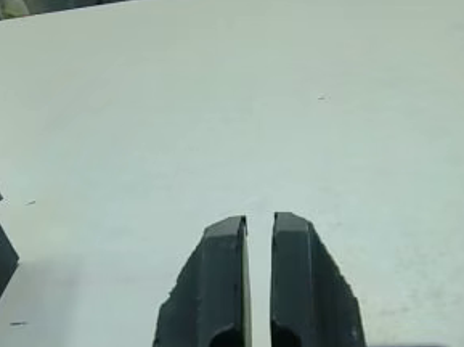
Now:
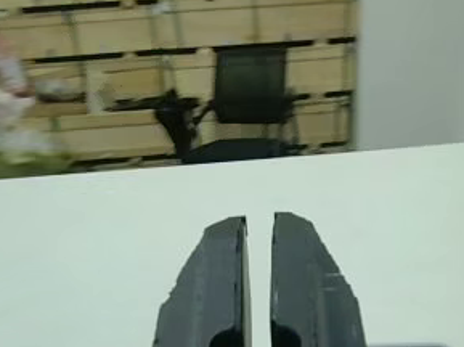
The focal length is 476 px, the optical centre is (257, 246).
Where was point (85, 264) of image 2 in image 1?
[138, 80]
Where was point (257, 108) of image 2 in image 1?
out of view
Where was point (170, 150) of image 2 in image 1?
hidden
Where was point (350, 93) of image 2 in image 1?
out of view
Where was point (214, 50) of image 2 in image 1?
out of view
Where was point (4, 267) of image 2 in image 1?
[51, 89]
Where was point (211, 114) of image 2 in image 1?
out of view
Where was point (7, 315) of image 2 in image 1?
[62, 129]
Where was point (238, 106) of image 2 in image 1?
out of view
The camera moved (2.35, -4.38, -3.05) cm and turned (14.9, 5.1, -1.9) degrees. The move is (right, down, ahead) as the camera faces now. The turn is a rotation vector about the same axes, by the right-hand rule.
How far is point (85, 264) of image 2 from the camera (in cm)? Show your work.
In image 1: (138, 80)
Lens distortion: small
Without the rotation = (138, 80) rotated by (-14.9, -5.1, 1.9) degrees = (103, 203)
Disparity in y = 203 - 264 = -61 px
Pixels from centre = 203 - 246 = -43 px
Depth = (focal length * move down - pixels from centre * move ahead) / disparity = (476 * (-4.38) - (-43) * (-3.05)) / (-61) = (-2084.88 - 131.15) / (-61) = -2216.03 / (-61) = 36.3 cm
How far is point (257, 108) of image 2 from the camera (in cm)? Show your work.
In image 1: out of view, so can't triangulate
Depth by eye ≈ 248.0 cm
